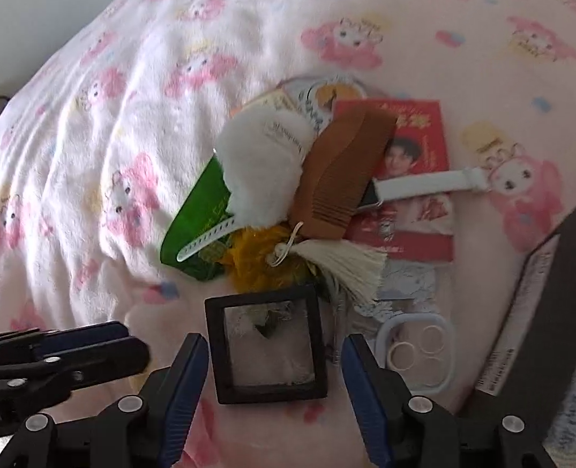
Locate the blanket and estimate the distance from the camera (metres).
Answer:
(224, 12), 0.367 metres

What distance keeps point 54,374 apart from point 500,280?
24.1 centimetres

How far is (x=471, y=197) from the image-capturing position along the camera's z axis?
20.4 centimetres

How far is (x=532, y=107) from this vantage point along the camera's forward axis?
8.47 inches

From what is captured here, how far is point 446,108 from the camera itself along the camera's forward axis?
0.769 feet

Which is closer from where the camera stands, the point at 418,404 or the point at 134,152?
the point at 418,404

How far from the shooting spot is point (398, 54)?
268 mm

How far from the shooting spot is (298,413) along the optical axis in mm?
179

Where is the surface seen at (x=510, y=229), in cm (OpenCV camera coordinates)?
(15.2, -0.5, 18.9)

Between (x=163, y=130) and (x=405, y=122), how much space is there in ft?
0.72

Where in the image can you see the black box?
(567, 274)

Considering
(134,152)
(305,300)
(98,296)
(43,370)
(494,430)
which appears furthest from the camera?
(134,152)

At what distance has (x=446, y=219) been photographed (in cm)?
20.0

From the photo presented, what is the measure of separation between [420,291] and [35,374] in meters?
0.20

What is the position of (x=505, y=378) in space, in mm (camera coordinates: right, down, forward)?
(114, 72, 132)

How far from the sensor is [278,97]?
273 millimetres

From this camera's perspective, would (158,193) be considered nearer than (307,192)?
No

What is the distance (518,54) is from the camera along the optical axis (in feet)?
0.79

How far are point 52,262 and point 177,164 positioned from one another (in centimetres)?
16.5
